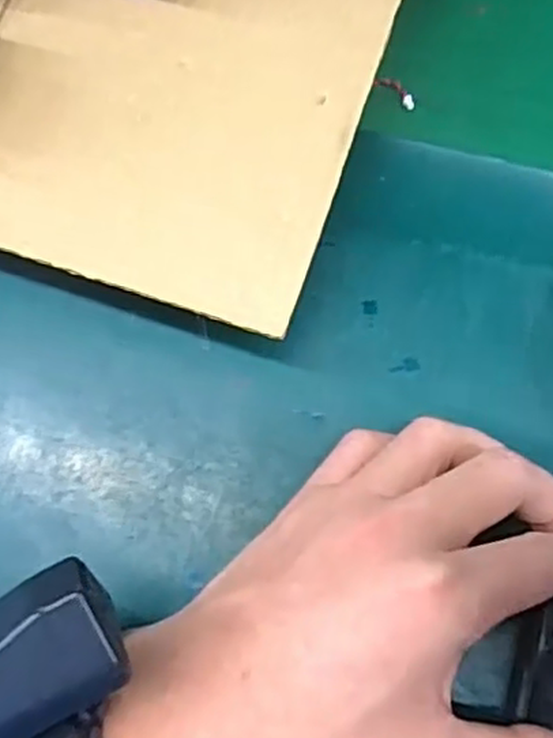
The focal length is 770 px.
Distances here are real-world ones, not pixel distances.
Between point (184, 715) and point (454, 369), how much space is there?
6.39 inches

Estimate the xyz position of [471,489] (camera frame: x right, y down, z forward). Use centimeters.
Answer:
(6.4, 3.9, 25.7)

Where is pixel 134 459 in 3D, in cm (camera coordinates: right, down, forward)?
(-5.6, 3.5, 30.4)

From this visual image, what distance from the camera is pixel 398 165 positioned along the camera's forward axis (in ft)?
1.07

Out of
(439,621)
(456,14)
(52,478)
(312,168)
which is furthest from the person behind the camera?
(456,14)

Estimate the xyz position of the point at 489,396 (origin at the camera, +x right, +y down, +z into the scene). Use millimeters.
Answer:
(85, 11, 310)

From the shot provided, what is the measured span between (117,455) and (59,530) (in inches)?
1.39

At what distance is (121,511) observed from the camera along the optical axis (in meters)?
0.30

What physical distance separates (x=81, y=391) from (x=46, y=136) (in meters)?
0.10

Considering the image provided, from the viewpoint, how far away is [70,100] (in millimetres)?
279

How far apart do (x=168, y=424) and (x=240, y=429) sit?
29 millimetres

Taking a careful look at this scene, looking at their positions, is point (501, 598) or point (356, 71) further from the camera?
point (356, 71)

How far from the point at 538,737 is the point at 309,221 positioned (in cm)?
18.1

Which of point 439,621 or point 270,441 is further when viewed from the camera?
point 270,441

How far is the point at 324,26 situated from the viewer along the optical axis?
0.955ft

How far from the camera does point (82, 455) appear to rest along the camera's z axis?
30.5cm

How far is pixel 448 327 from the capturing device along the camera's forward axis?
0.31 meters

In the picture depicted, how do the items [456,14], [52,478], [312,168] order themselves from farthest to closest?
1. [456,14]
2. [52,478]
3. [312,168]

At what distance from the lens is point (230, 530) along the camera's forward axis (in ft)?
0.97

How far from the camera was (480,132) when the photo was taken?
343mm

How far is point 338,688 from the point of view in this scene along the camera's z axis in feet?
0.73

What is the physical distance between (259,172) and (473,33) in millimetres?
155
